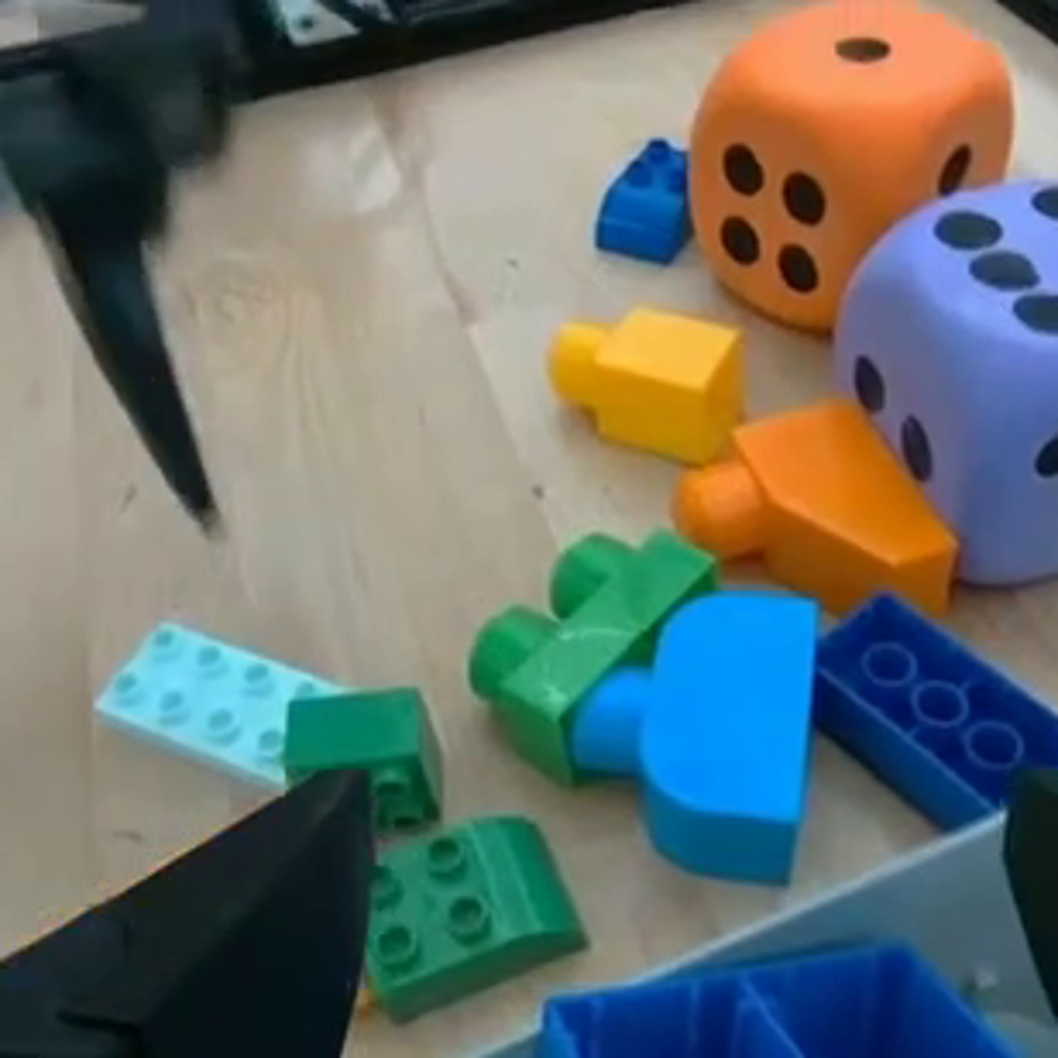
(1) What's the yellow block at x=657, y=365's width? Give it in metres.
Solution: 0.043m
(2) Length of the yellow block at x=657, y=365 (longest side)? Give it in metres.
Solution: 0.063m
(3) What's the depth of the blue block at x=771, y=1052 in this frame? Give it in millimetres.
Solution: 158mm
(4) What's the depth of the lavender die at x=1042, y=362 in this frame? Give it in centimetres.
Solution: 25.4cm
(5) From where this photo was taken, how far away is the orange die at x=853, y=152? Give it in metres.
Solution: 0.326m
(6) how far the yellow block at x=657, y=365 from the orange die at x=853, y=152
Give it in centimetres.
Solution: 8.5cm
